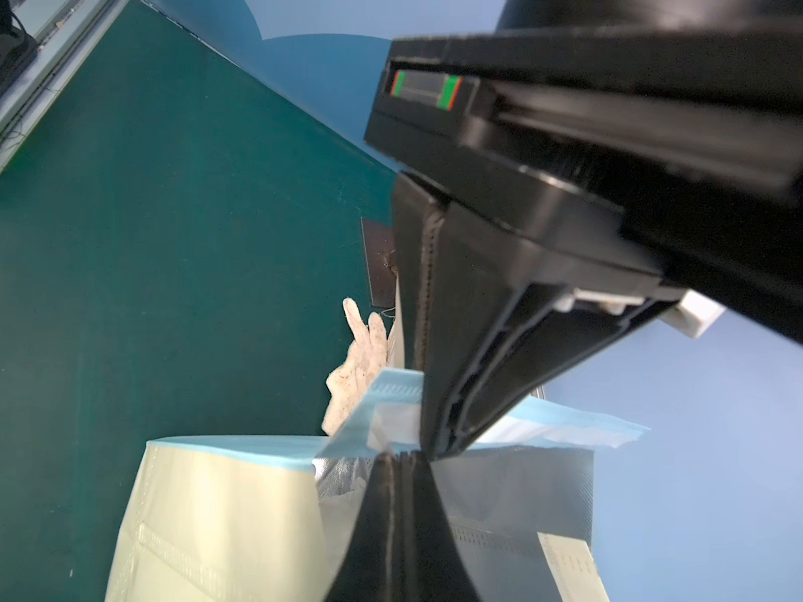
Compared with the fingertips, the white cotton glove at (351,379) sits off to the side by 5 centimeters to the left.
Depth-wise, along the approach, the white cotton glove at (351,379) lies in front of the fingers by 27 centimeters.
